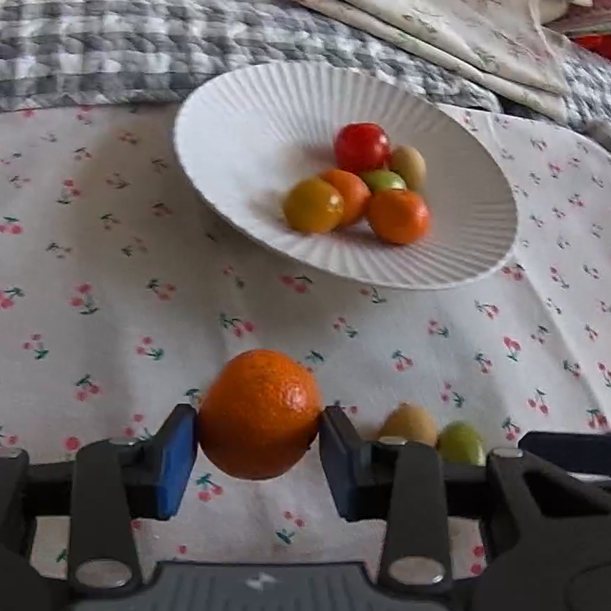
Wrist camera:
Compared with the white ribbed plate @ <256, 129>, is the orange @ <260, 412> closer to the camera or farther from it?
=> Closer.
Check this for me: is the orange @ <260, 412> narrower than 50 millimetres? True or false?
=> True.
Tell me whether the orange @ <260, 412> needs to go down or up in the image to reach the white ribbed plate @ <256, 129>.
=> Up.
